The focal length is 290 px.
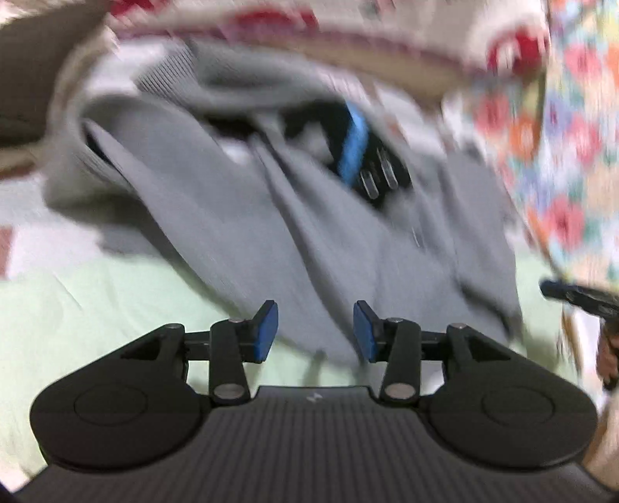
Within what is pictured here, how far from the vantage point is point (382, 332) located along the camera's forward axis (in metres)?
0.102

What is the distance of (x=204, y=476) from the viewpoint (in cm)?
3.7

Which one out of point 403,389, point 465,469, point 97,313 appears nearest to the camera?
point 465,469

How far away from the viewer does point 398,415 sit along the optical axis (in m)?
0.052

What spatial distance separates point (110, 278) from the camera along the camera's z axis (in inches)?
7.57

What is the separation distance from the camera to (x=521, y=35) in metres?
0.420

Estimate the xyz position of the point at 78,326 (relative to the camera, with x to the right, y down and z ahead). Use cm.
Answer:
(-17.3, 5.7, 16.5)

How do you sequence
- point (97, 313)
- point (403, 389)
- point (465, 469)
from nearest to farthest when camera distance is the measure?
point (465, 469) < point (403, 389) < point (97, 313)

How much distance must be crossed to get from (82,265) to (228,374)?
0.204 m

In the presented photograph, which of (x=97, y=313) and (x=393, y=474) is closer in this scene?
(x=393, y=474)

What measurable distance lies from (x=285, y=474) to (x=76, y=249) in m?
0.247

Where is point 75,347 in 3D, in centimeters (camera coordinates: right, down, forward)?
(-17.2, 7.2, 15.6)

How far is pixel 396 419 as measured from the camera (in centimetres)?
5.1

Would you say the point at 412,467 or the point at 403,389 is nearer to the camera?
the point at 412,467

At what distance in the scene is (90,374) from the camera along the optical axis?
0.179ft

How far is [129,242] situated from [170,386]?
7.66 inches

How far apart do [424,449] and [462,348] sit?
0.046 m

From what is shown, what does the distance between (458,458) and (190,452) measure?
4.9 cm

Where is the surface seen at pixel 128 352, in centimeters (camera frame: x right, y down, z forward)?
(-5.6, 3.2, 7.5)

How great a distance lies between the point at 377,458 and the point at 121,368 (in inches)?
2.52

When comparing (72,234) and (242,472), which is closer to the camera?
(242,472)

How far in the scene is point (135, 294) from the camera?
19.3cm

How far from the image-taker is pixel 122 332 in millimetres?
176
